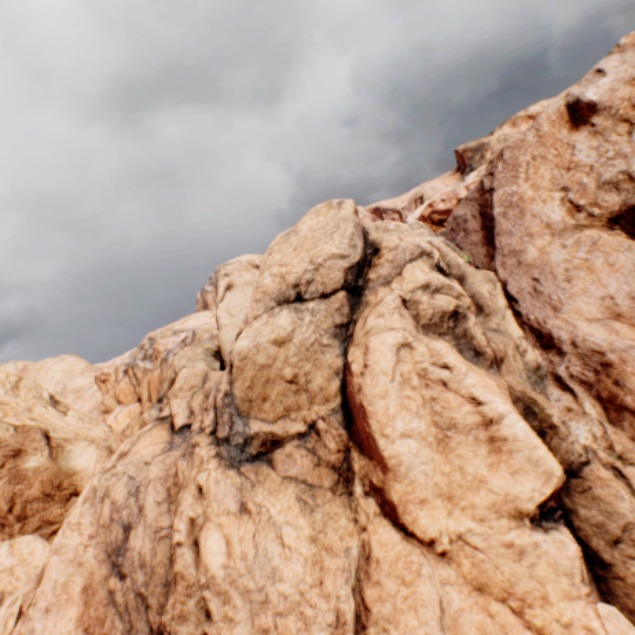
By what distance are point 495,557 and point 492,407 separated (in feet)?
4.79

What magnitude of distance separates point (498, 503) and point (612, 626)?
7.78ft

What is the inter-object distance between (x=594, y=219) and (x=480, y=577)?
5624 millimetres

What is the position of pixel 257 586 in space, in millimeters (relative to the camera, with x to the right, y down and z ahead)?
(-797, 3496, 6242)

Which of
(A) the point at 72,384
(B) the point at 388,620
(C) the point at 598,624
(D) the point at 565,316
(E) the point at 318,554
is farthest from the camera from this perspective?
(A) the point at 72,384

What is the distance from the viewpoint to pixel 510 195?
817cm

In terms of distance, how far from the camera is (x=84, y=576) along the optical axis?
744 cm

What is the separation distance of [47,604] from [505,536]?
6.68 m

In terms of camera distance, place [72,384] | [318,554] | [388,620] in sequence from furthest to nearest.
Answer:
[72,384] → [318,554] → [388,620]

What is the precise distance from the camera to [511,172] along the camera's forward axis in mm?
8244

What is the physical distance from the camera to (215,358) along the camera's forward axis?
13.0 meters

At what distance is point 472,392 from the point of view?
5.28 m

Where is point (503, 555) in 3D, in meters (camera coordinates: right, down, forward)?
(1.87, 2.36, 4.77)

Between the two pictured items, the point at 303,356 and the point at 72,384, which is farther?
the point at 72,384

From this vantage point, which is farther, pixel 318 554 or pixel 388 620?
pixel 318 554

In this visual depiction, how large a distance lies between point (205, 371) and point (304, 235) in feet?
12.5

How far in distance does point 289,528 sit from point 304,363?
2.41 m

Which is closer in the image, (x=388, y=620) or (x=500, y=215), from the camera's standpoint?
(x=388, y=620)

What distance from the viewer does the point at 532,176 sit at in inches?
315

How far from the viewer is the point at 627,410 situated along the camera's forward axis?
6275 millimetres

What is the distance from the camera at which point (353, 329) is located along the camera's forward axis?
7.23 m

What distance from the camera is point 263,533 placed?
6.48 meters

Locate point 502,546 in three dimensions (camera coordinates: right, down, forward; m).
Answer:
(1.87, 2.28, 4.79)
